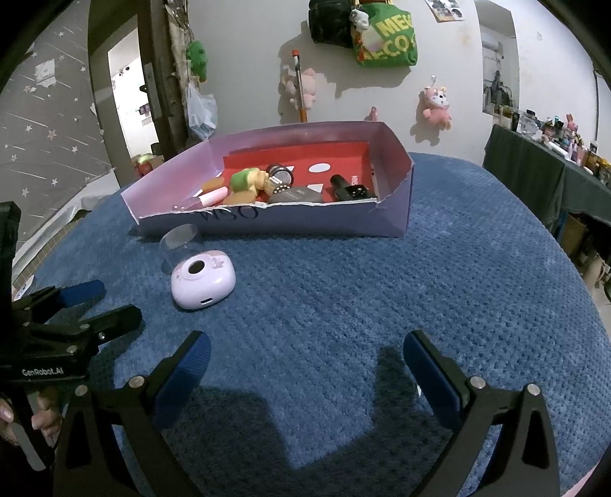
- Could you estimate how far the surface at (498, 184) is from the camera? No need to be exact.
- Approximately 280 millimetres
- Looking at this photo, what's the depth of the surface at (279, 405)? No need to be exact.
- Approximately 104 millimetres
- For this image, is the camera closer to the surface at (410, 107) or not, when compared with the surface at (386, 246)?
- No
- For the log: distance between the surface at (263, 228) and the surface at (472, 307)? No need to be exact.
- Approximately 183 millimetres
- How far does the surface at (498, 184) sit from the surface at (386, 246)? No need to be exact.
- Approximately 301 millimetres
